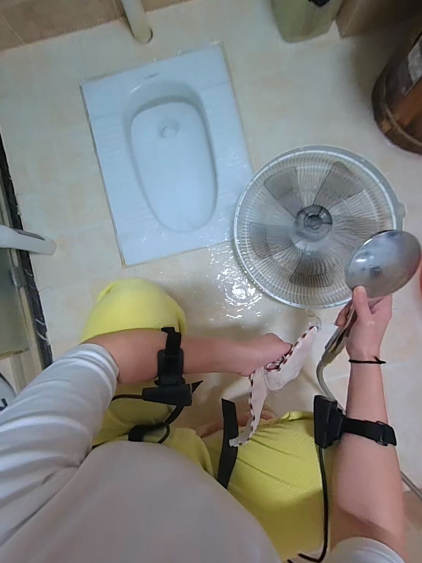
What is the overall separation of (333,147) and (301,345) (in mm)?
554

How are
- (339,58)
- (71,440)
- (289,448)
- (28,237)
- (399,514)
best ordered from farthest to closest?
(339,58), (28,237), (289,448), (399,514), (71,440)

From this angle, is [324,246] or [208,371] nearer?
[208,371]

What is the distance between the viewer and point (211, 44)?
732 mm

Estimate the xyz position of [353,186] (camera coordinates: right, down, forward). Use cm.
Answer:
(39.4, -26.3, 66.2)

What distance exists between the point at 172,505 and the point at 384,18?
41.77 inches

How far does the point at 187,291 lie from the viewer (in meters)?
0.70

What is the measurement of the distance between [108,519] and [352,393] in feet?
1.15

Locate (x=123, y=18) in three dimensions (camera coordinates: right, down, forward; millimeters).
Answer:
(-267, -805, 733)

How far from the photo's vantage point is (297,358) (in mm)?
390

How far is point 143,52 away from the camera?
74.0 cm

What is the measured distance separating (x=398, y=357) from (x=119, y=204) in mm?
961

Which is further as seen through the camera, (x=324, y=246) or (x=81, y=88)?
(x=81, y=88)

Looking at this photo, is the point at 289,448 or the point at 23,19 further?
the point at 23,19

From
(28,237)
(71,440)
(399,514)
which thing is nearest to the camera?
(71,440)

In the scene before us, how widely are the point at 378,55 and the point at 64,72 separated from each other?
3.019ft

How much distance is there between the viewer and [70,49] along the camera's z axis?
2.475 ft

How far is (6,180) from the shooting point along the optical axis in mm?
747

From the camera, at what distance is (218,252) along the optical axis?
2.326 ft

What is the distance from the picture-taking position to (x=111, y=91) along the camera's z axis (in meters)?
0.74

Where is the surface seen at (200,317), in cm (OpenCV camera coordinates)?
(-3.0, 10.5, 70.6)

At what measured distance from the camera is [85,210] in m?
0.73

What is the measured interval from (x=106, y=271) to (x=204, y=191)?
437 millimetres
